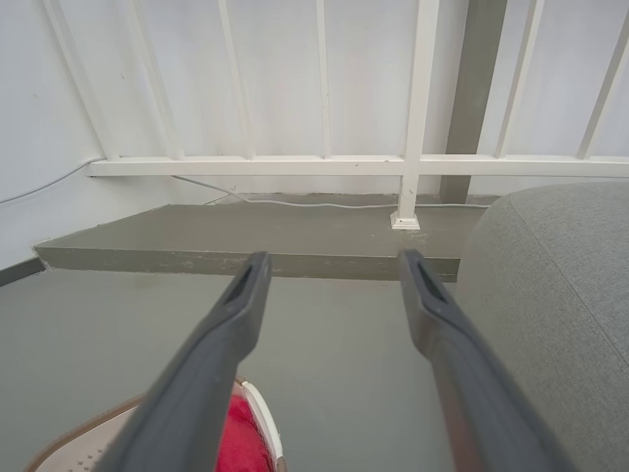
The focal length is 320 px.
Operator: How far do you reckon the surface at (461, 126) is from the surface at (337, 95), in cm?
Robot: 35.9 centimeters
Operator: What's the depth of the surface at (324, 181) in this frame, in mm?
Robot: 1050 millimeters
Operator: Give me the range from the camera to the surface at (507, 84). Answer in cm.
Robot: 80.2 centimeters
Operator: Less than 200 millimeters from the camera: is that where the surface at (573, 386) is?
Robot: no
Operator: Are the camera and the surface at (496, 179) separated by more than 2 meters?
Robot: no
